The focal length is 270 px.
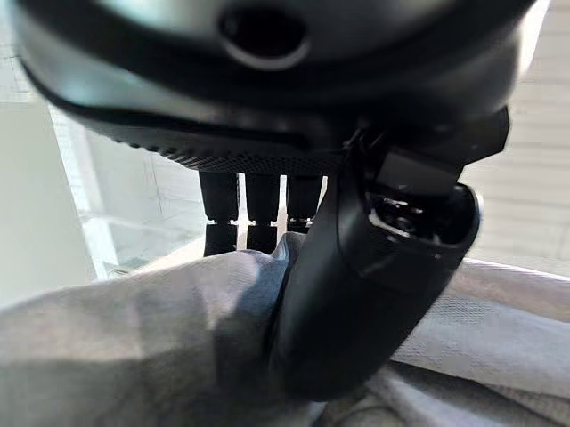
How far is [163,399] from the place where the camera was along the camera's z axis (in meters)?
0.084

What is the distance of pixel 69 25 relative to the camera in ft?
0.142

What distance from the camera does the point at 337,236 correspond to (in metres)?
0.062

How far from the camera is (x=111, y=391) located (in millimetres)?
82

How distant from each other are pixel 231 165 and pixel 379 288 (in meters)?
0.058

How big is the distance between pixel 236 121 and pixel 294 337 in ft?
0.194

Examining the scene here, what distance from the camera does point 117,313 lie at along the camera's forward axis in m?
0.089

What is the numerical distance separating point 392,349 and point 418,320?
0.45 inches

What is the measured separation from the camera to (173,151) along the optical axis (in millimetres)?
79

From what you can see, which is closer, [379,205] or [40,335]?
[379,205]

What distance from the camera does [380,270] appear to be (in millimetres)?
58

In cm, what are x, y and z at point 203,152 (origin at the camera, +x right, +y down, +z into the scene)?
(-2.7, -2.1, 7.9)

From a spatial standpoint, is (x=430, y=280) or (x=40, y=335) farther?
(x=40, y=335)

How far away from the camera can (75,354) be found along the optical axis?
8.4cm

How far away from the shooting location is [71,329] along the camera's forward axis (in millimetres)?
87

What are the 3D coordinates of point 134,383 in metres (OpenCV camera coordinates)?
(-0.051, 0.050, 0.084)

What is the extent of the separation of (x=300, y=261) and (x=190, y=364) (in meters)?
0.050

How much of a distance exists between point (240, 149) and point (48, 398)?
9.2 centimetres

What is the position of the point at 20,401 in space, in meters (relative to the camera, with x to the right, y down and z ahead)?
(-0.080, 0.052, 0.076)

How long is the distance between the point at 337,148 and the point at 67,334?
0.101 metres
